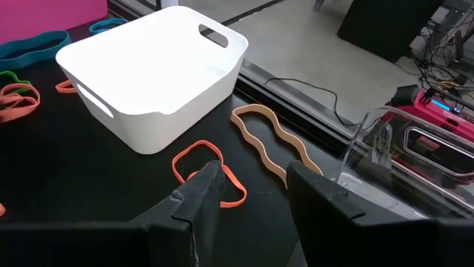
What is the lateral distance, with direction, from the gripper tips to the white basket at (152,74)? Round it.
Left: 5 inches
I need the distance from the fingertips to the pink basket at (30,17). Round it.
18 inches
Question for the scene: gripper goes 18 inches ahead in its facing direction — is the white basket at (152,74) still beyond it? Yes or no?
No
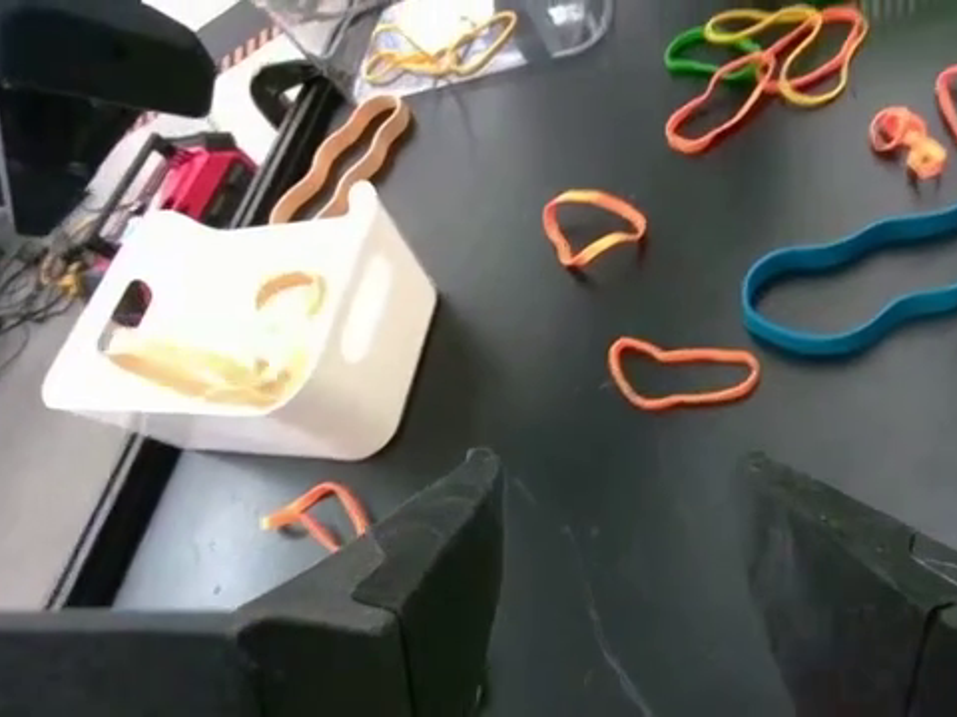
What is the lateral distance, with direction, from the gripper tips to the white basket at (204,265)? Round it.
Left: 10 inches
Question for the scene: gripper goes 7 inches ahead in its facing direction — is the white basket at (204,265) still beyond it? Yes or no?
Yes
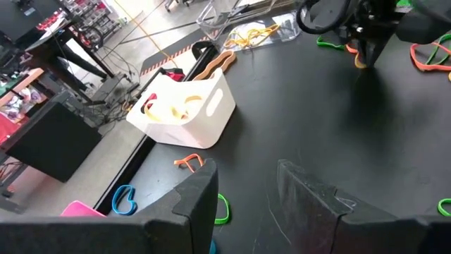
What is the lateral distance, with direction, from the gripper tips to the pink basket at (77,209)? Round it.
Left: 10 inches
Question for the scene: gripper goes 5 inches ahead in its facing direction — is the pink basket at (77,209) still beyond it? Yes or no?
Yes
